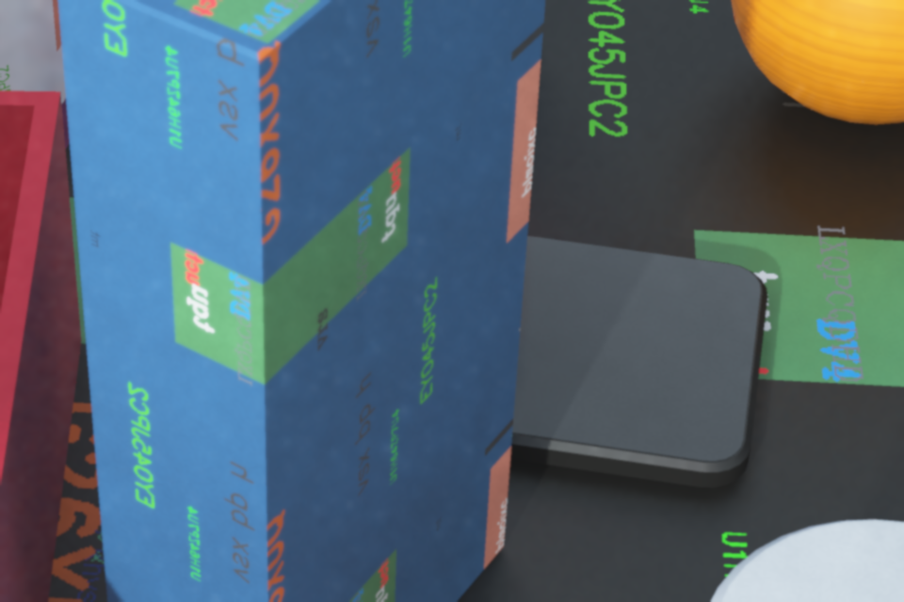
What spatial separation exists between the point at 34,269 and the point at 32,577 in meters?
0.063

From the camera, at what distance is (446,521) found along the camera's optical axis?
1.688 ft

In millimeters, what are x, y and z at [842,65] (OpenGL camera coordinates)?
(100, 61, -635)

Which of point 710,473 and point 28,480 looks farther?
point 710,473

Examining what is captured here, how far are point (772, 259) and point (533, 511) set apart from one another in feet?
0.361

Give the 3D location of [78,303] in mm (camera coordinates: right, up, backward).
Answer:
(-92, -1, -608)

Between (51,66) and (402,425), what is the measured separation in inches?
7.87

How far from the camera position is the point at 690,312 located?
1.973ft

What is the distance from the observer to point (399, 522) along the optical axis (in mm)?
492

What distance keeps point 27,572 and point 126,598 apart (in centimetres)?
3.2

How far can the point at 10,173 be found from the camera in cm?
55.6

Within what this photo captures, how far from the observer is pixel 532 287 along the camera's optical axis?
0.606 metres

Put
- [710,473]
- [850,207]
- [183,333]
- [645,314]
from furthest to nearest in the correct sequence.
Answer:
[850,207] → [645,314] → [710,473] → [183,333]

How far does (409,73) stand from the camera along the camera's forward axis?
416mm

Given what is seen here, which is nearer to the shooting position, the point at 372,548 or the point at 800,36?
the point at 372,548

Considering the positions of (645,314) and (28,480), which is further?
(645,314)

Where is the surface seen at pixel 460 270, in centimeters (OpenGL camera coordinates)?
(0.2, 0.6, -46.8)

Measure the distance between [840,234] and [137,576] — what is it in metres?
0.242

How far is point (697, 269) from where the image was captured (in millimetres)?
613

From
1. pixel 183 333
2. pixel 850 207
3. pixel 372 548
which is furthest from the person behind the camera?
pixel 850 207

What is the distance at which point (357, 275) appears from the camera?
1.408 feet

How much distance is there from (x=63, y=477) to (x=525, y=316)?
118 millimetres

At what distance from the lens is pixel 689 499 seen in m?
0.566
